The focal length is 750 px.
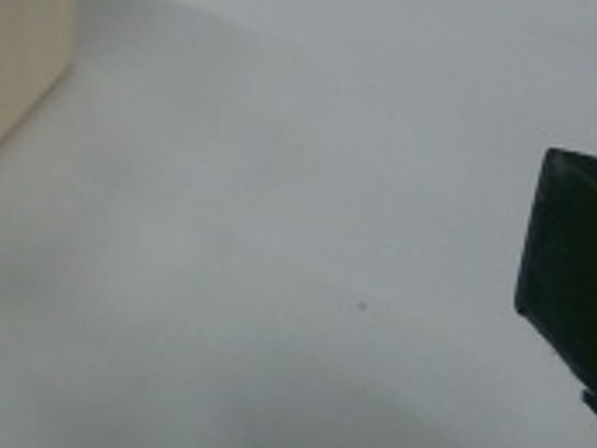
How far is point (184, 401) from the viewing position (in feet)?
0.632

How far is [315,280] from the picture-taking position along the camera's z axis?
221 mm

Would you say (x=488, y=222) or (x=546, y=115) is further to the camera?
(x=546, y=115)

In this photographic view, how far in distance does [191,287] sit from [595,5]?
0.212 m

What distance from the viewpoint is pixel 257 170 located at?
0.240m

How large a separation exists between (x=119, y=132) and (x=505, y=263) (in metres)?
0.125

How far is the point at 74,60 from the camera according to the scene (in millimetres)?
256

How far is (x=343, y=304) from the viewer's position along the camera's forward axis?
218 mm

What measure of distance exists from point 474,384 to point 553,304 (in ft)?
0.401

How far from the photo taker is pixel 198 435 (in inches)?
7.42

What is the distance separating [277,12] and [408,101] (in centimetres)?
6.3

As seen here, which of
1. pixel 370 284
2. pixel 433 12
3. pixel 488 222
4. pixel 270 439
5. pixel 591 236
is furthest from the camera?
pixel 433 12

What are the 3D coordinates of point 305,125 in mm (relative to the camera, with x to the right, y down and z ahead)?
(2, -33, 255)

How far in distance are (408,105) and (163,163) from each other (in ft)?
0.294

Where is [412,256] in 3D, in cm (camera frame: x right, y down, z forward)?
(3.2, 0.9, 23.1)

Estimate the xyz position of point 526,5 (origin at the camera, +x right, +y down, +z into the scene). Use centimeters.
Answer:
(8.9, -8.8, 31.4)

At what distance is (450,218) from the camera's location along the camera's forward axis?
24.3 cm

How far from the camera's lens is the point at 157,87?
255 mm

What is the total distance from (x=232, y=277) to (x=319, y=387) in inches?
1.51

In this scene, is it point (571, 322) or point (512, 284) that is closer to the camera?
point (571, 322)

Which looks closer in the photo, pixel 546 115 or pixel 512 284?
pixel 512 284

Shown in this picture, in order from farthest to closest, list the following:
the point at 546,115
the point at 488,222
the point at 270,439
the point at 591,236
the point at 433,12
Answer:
the point at 433,12 > the point at 546,115 > the point at 488,222 > the point at 270,439 > the point at 591,236

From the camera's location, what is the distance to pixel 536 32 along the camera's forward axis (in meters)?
0.304
